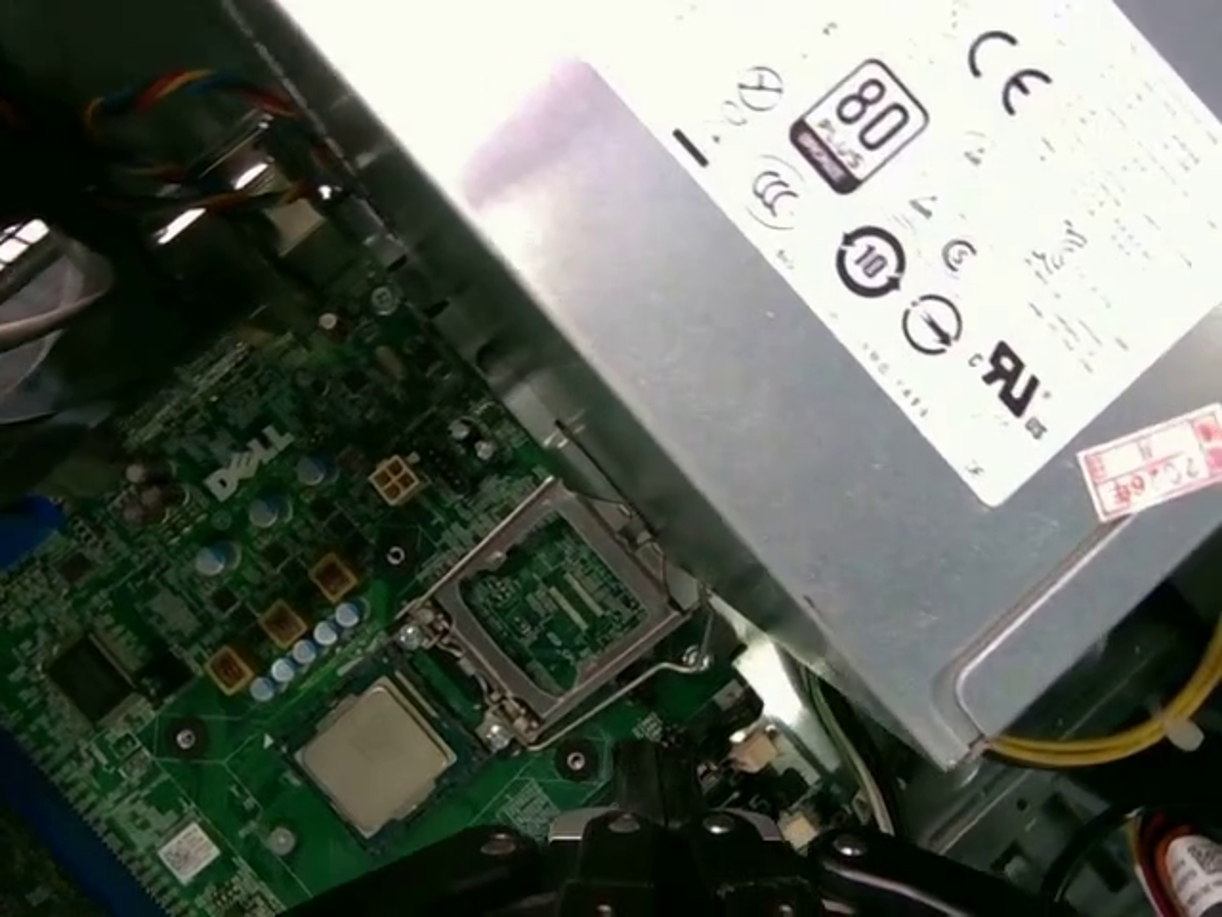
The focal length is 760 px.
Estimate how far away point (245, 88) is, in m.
0.13
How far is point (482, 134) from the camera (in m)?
0.07
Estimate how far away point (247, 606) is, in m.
0.21
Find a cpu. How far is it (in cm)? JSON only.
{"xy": [375, 753], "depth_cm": 20.2}
